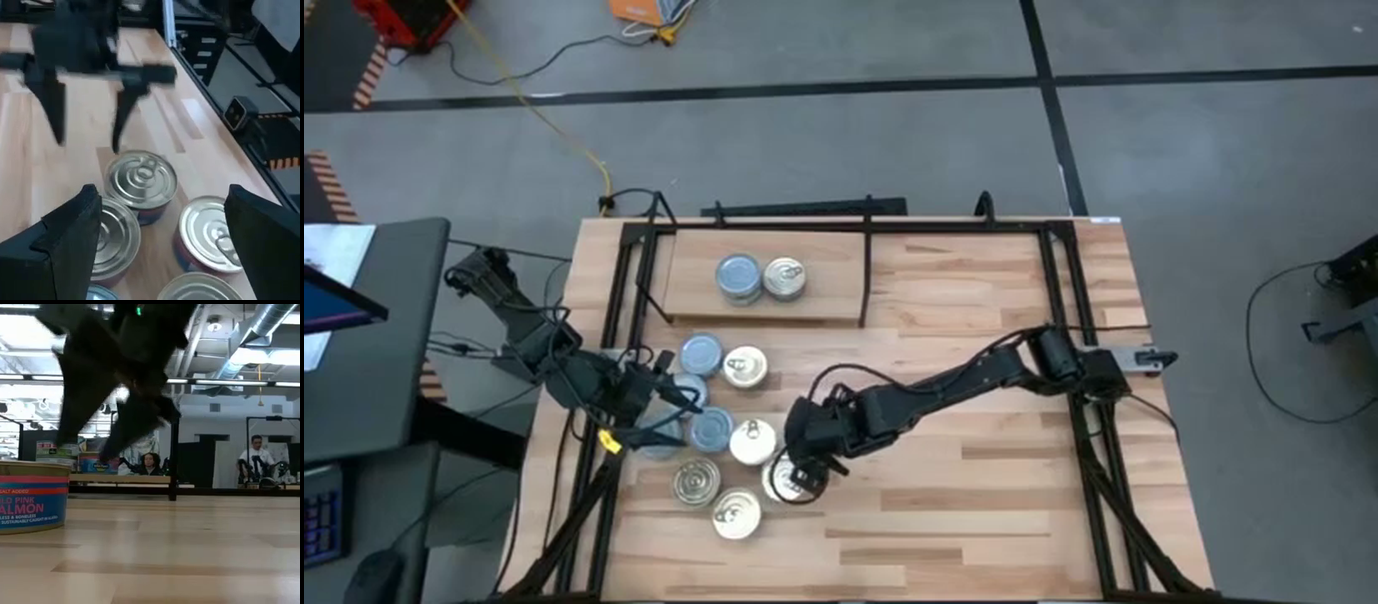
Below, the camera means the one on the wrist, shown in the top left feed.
How far the fingers are from the gold tin at (140, 179)? Answer in meters. Tell me briefly. Answer: Around 0.203 m, I'd say.
